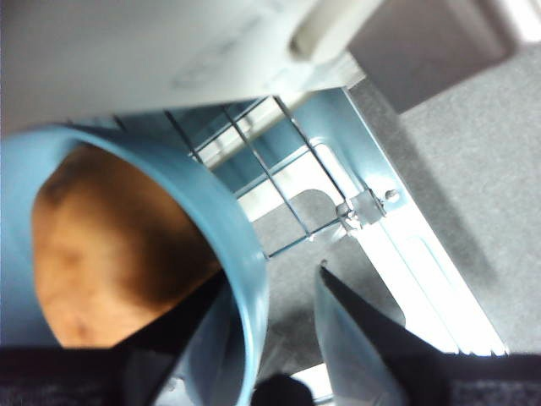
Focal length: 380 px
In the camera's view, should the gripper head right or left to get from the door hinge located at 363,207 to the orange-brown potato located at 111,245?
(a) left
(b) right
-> (a)
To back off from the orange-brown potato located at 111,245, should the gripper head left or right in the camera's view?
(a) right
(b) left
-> (a)
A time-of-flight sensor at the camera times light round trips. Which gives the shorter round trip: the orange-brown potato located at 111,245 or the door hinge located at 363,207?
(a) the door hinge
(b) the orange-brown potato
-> (b)
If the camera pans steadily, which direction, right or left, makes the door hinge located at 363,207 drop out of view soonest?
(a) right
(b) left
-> (b)
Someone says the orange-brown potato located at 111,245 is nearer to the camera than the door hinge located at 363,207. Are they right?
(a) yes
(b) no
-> (a)
